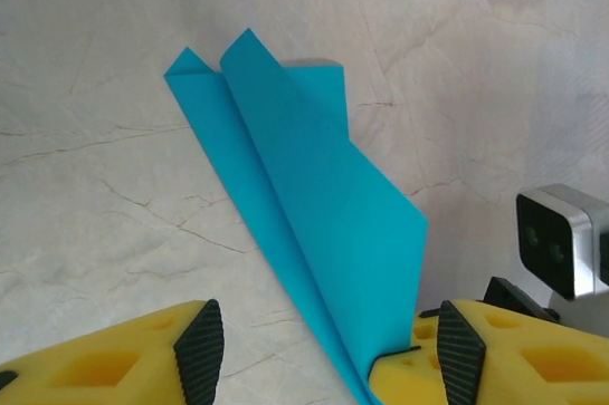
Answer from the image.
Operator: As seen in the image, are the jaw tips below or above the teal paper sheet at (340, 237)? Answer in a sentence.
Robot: In the image, the jaw tips are below the teal paper sheet at (340, 237).
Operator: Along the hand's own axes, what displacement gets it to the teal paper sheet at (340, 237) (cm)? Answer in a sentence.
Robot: Shift 0.5 centimeters to the right, 2.9 centimeters down and 7.1 centimeters forward.
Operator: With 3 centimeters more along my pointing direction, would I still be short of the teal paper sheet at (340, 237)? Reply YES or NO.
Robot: YES
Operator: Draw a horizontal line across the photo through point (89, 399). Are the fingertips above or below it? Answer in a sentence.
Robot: In the photo, the fingertips are above point (89, 399).
